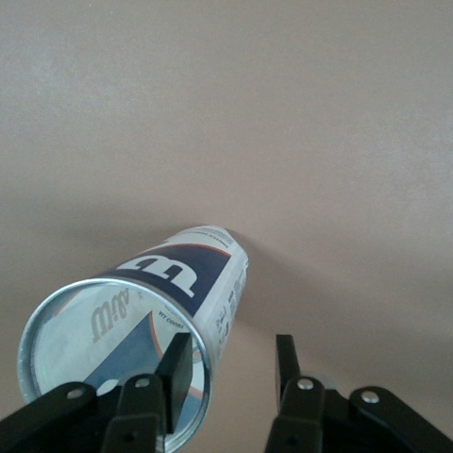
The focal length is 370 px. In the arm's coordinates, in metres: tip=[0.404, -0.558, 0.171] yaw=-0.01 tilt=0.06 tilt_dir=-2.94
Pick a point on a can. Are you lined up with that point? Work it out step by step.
Can: pixel (105, 329)
Going straight down, the gripper lands at: (255, 278)
Error right in the image ≈ -0.070 m
Error up in the image ≈ 0.008 m (measured parallel to the ground, though from here the point appears below the landing spot)
Image right, in the arm's axes = (cos(yaw), sin(yaw)) = (cos(-0.01), sin(-0.01)) = (1.000, -0.010)
Image up, in the arm's axes = (-sin(yaw), cos(yaw)) = (0.010, 1.000)
Move = error right × image right + error up × image up = -0.070 × (1.000, -0.010) + 0.008 × (0.010, 1.000) = (-0.070, 0.009) m
New position = tip + move = (0.404, -0.558) + (-0.070, 0.009) = (0.334, -0.549) m
Distance to move = √((-0.070)² + 0.009²) = 0.071 m
Lined up (within 0.02 m)? 0.071 ≥ 0.02, so no
